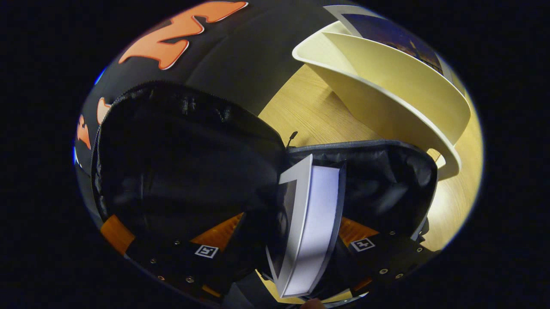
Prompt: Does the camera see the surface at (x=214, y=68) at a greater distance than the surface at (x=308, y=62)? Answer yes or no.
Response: Yes.

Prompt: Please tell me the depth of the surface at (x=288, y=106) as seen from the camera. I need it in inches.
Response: Roughly 16.0 in.

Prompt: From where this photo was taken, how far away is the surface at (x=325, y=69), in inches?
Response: Roughly 4.3 in.

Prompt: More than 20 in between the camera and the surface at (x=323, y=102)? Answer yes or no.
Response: No.

